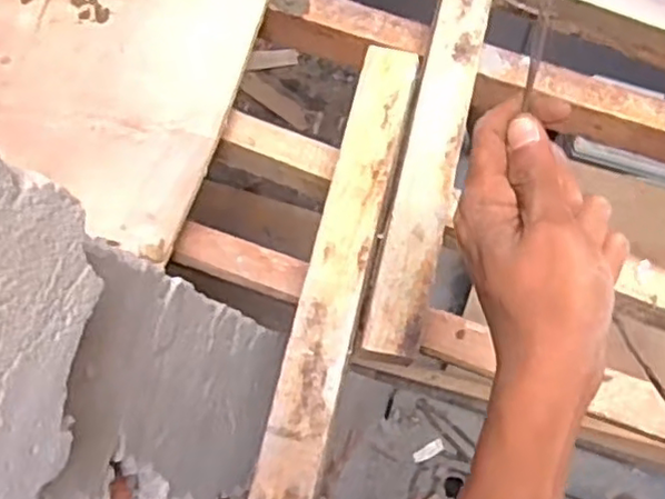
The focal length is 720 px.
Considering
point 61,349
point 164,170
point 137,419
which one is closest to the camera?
point 61,349

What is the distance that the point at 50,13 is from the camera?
0.570 metres

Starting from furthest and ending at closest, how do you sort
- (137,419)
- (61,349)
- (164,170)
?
(164,170), (137,419), (61,349)

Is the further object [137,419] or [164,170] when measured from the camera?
[164,170]

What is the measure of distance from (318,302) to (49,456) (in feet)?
0.713

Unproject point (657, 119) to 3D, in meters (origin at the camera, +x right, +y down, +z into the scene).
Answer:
(0.253, -0.101, 0.520)

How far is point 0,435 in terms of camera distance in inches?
8.97

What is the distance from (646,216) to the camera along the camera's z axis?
1.715 meters

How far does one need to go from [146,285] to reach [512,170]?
177 mm

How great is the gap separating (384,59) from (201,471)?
1.008 feet

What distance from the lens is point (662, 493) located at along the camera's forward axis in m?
1.774

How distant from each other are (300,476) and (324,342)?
0.079 m

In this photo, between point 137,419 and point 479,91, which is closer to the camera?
point 137,419

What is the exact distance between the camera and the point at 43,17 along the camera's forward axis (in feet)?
1.865

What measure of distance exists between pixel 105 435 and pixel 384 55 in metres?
0.301

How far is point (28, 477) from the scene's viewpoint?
250 mm

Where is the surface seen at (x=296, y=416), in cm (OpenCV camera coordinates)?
(-1.9, 9.9, 44.0)

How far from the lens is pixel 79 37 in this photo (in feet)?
1.850

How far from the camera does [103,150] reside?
51.9 centimetres

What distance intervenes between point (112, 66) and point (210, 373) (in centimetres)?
24.1

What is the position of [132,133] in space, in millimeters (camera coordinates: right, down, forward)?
(-134, -81, 523)

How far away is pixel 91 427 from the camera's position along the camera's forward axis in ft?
1.075
